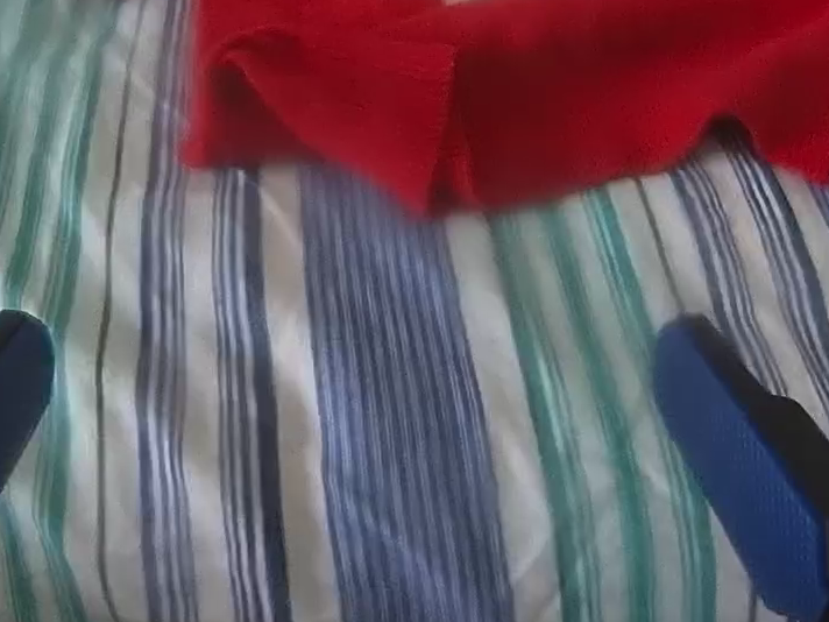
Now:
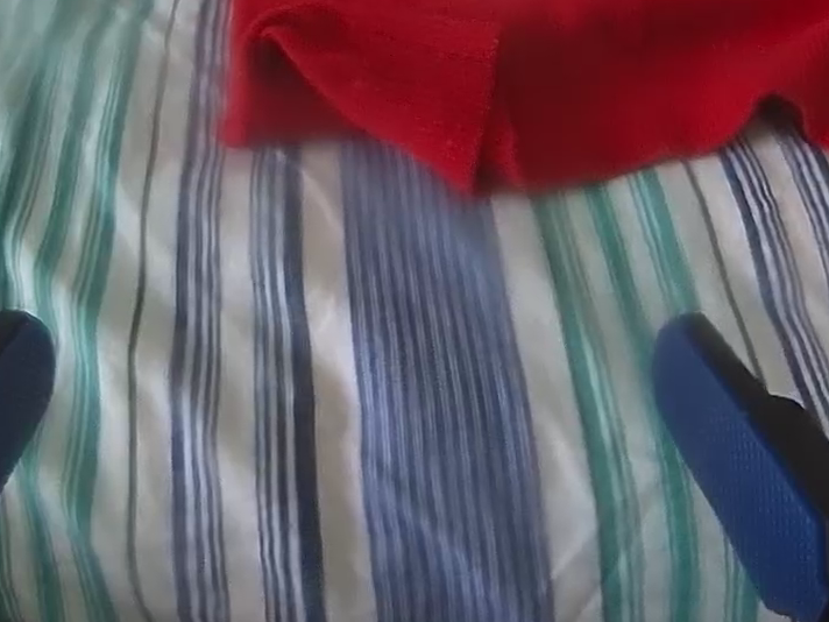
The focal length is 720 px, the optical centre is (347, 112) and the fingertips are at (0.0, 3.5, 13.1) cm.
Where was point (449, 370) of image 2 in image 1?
[406, 383]
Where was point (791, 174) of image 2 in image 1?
[740, 189]
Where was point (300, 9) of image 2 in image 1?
[261, 33]
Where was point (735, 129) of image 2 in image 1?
[686, 147]
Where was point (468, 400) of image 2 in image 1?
[425, 411]
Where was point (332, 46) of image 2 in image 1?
[291, 69]
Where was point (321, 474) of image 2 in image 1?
[285, 485]
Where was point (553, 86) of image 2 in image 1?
[507, 107]
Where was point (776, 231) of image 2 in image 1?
[726, 245]
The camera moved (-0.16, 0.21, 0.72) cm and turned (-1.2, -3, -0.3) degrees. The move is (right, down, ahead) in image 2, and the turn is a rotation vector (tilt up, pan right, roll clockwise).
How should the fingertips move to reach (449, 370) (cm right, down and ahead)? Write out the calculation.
Same point in image 1: (406, 383)
Lens distortion: small
With the camera's turn undone = (406, 383) rotated by (1.2, 3, 0.3) degrees = (442, 368)
Disparity in x = 442 − 449 = -7 px, too small to triangulate
Depth by eye ≈ 20.4 cm
Right of the camera ≈ 3.0 cm
Down from the camera ≈ 7.7 cm
From the fingertips = (right, down, depth) − fingertips = (3.0, 7.7, 20.4) − (0.0, 3.5, 13.1) = (3.0, 4.2, 7.3) cm
Would the fingertips close on that exact spot? no
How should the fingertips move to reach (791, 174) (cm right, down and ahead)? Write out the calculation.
Same point in image 1: (740, 189)
Lens distortion: too large to triangulate
Depth by eye ≈ 22.7 cm
Right of the camera ≈ 16.2 cm
Down from the camera ≈ 2.3 cm
From the fingertips = (right, down, depth) − fingertips = (16.2, 2.3, 22.7) − (0.0, 3.5, 13.1) = (16.2, -1.2, 9.6) cm
Would the fingertips close on that exact spot? no
